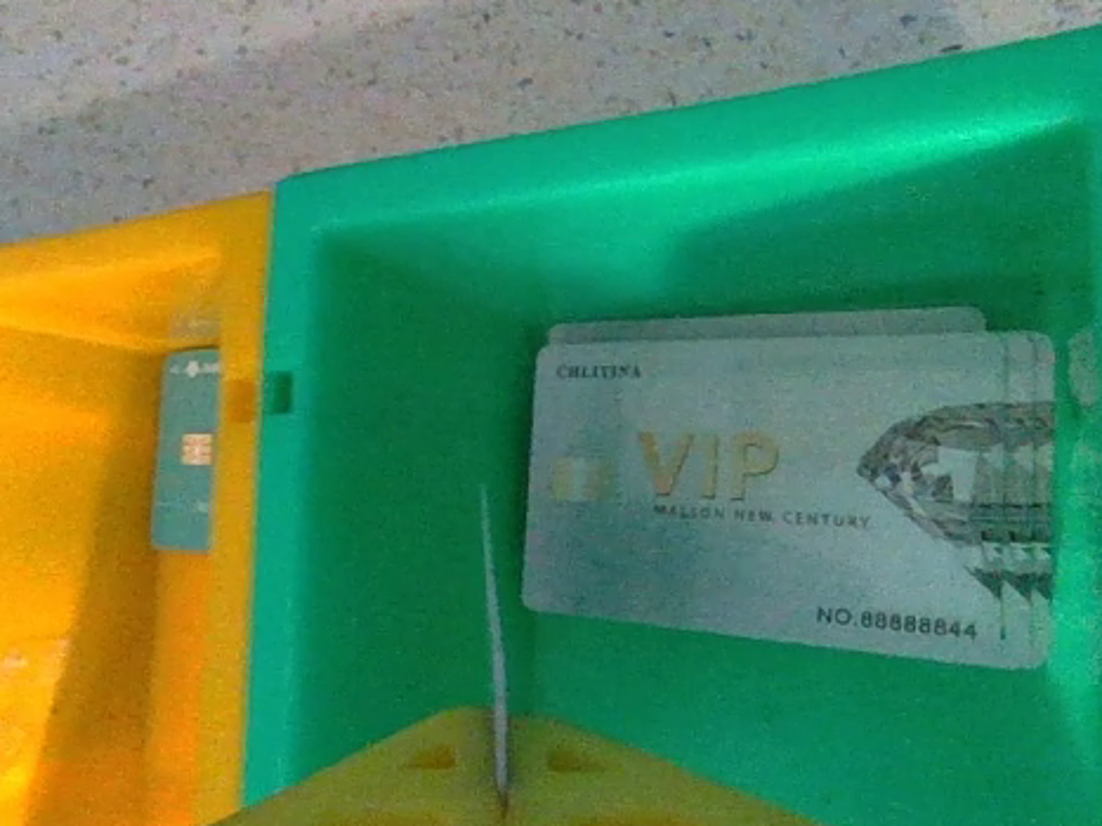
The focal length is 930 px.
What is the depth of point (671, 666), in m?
0.183
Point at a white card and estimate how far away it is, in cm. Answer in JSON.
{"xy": [838, 492], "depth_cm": 15.8}
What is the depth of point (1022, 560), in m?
0.144
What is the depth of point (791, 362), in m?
0.164
